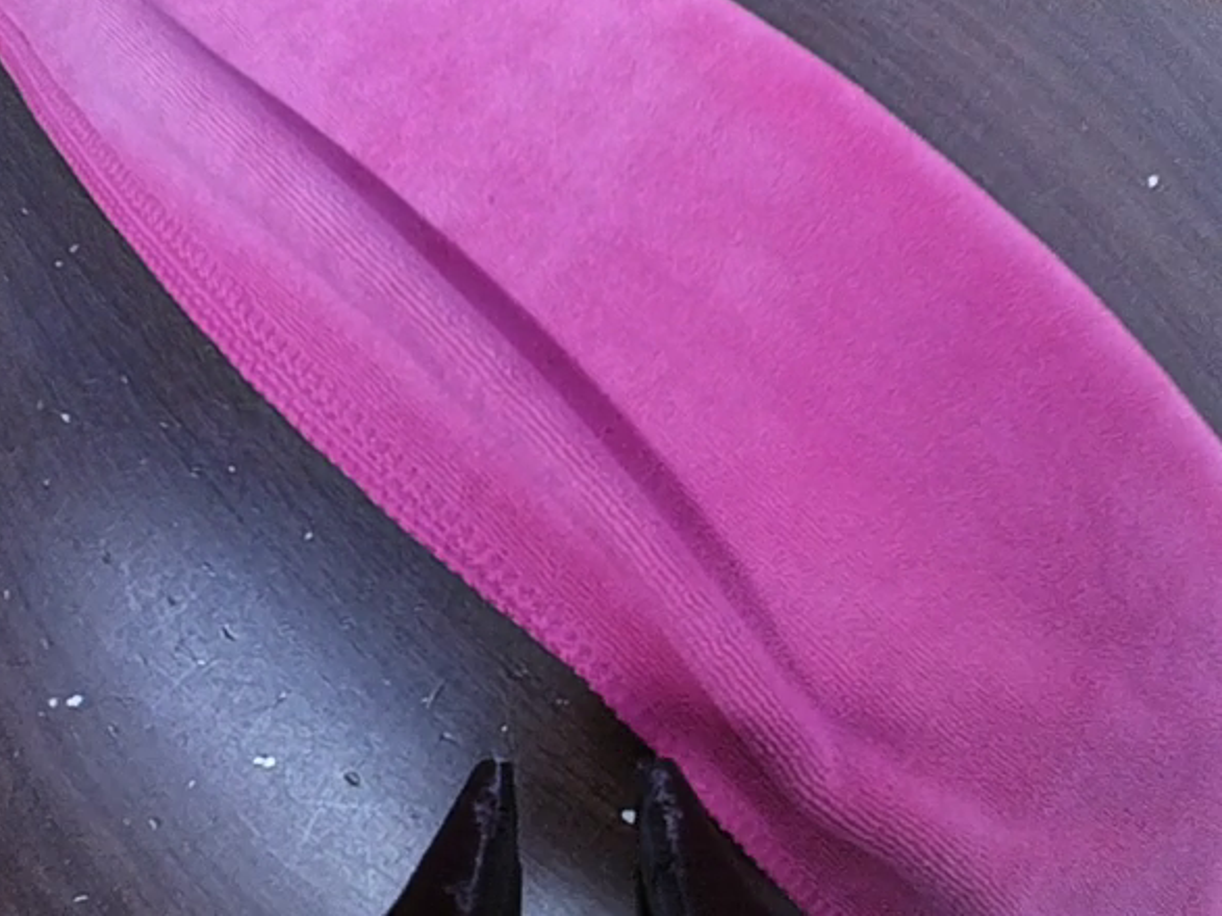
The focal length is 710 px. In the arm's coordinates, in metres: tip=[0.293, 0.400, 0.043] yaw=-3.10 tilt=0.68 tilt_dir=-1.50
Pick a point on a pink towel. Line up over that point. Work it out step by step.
Pink towel: at (665, 334)
Where the gripper would land: (581, 749)
Error right in the image ≈ 0.017 m
Error up in the image ≈ 0.078 m
Image right, in the arm's axes = (cos(yaw), sin(yaw)) = (cos(-3.10), sin(-3.10)) = (-0.999, -0.042)
Image up, in the arm's axes = (-sin(yaw), cos(yaw)) = (0.042, -0.999)
Move = error right × image right + error up × image up = 0.017 × (-0.999, -0.042) + 0.078 × (0.042, -0.999) = (-0.014, -0.079) m
Goal = tip + move = (0.293, 0.400) + (-0.014, -0.079) = (0.279, 0.321) m
Length of the move = √((-0.014)² + (-0.079)²) = 0.080 m
Already lined up (within 0.02 m)? 0.080 ≥ 0.02, so no
